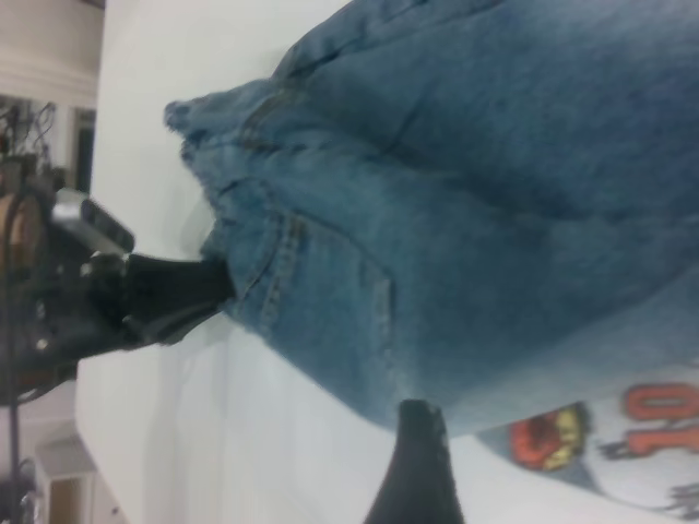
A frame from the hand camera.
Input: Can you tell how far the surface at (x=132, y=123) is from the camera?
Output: That's 60.9 centimetres.
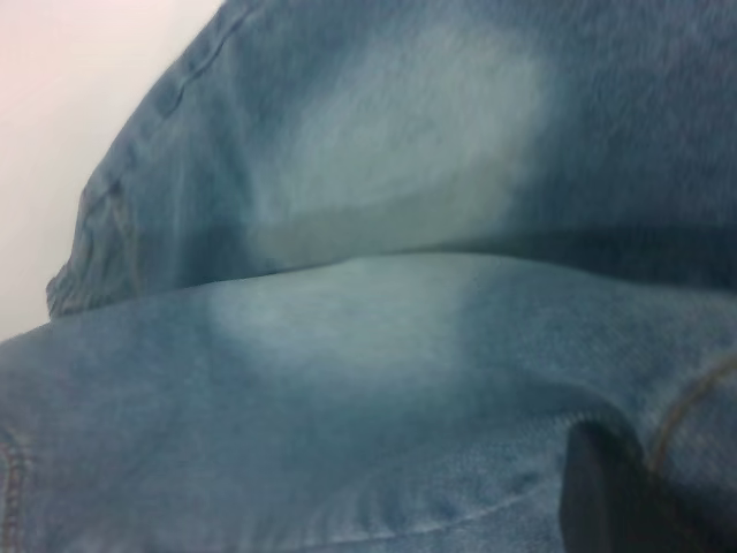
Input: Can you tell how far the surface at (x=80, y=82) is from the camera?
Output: That's 44.3 centimetres.
